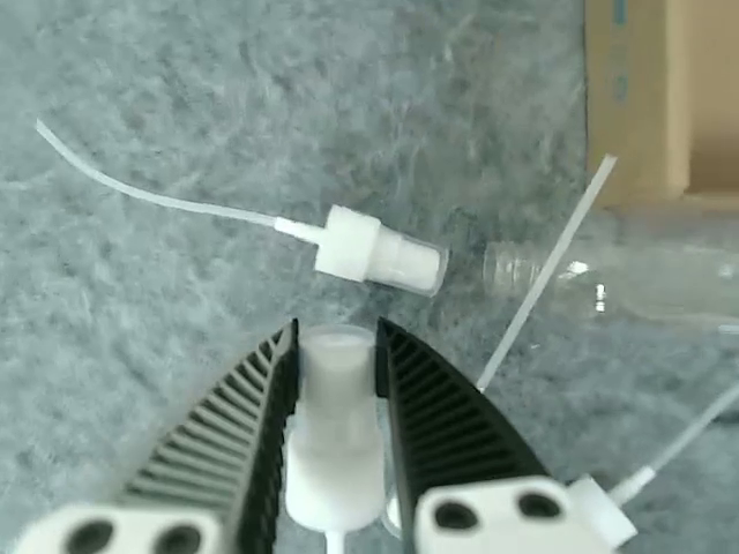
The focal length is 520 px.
Q: Find the depth of the spot at pixel (448, 229).
A: 18.4 cm
Q: What's the distance from my viewpoint to the spot at pixel (229, 509)?
A: 7.8 cm
Q: Along the viewing direction, how far away is the spot at pixel (215, 474)?
A: 8.5 cm
Q: How far is the spot at pixel (714, 174) from where the picture was taken?
A: 19.7 cm
